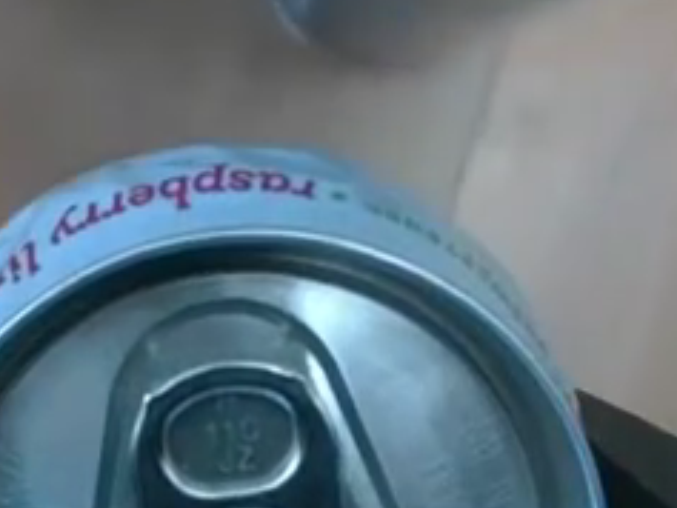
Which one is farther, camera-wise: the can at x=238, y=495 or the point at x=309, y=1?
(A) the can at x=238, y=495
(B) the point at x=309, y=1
(B)
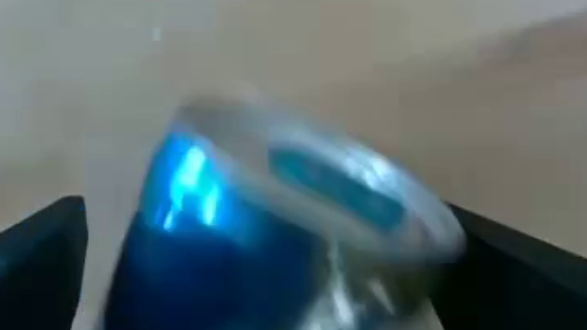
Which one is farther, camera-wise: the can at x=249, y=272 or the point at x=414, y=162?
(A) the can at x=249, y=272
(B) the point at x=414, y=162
(B)
